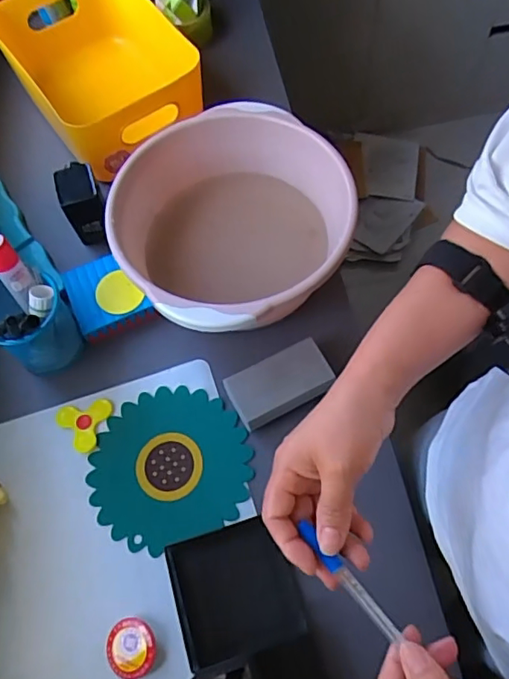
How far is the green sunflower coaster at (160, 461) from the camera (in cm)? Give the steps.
Opposite edges: (160, 387), (160, 555)
Actual size across the line of sight ~ 17.9 cm
Size in the image = 555 - 387 = 168 px
Focal length ~ 530 px
Distance from the camera = focal length * actual size / size in the image = 530 * 17.9 / 168 = 56.5 cm
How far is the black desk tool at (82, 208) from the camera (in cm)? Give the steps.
Opposite edges: (64, 166), (102, 243)
Actual size across the line of sight ~ 10.8 cm
Size in the image = sqrt((102 - 64)**2 + (243 - 166)**2) = 86 px
Distance from the camera = focal length * actual size / size in the image = 530 * 10.8 / 86 = 66.6 cm
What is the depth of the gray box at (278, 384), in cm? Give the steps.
Opposite edges: (233, 408), (326, 361)
Actual size across the line of sight ~ 11.2 cm
Size in the image = sqrt((326 - 233)**2 + (408 - 361)**2) = 104 px
Distance from the camera = focal length * actual size / size in the image = 530 * 11.2 / 104 = 57.1 cm
